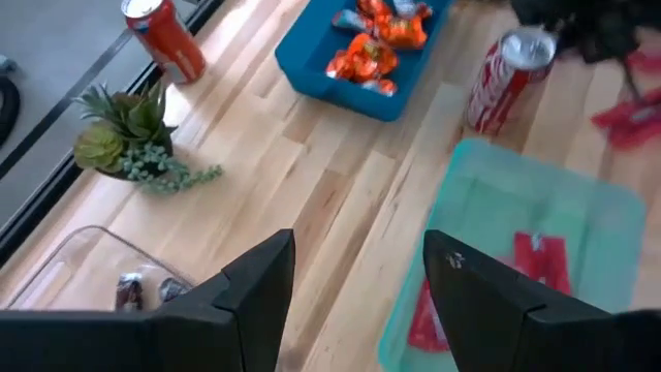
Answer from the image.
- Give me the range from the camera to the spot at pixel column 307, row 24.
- ~49.1 centimetres
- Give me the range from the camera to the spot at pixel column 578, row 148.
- ~42.4 centimetres
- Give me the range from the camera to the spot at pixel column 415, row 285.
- ~37.7 centimetres
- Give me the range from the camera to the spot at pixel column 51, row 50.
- ~181.4 centimetres
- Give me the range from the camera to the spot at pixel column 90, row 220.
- ~44.7 centimetres
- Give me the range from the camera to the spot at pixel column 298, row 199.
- ~43.2 centimetres
